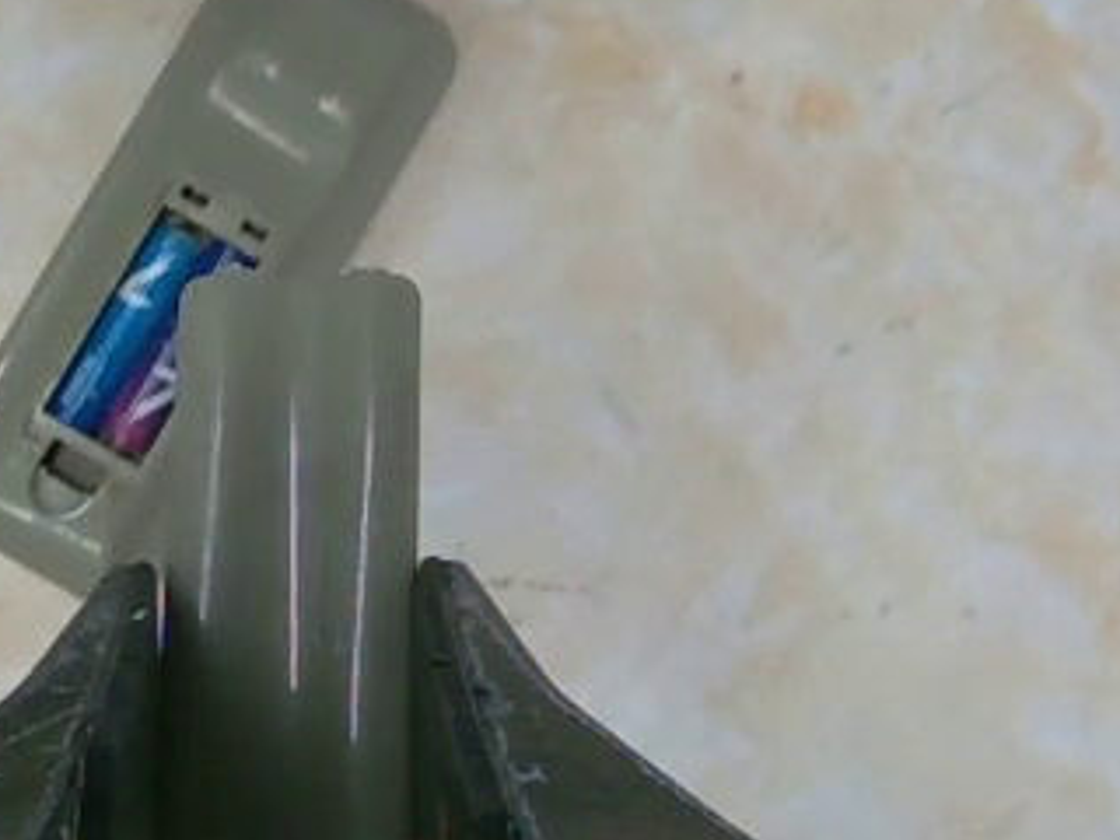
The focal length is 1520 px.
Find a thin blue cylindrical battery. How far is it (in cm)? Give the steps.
Position in the image: (85, 400)
Edges: (71, 425), (190, 231)
Size in pixels = sqrt((190 - 71)**2 + (425 - 231)**2) = 228 px
Actual size ~ 4.3 cm
Depth = focal length * actual size / size in pixels = 1520 * 4.3 / 228 = 28.7 cm
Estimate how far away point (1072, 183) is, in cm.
32.0
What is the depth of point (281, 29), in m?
0.292
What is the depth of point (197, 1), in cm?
30.7
